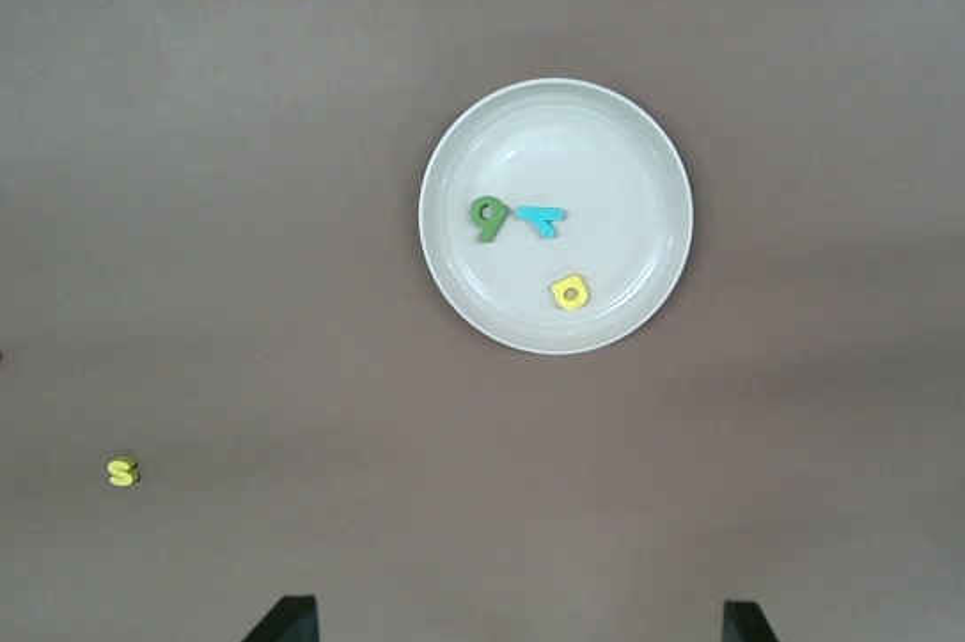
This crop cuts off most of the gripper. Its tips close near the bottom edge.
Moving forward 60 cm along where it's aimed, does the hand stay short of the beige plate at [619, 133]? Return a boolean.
false
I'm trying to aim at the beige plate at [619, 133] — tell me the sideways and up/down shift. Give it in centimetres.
4.8 cm to the right, 18.7 cm up
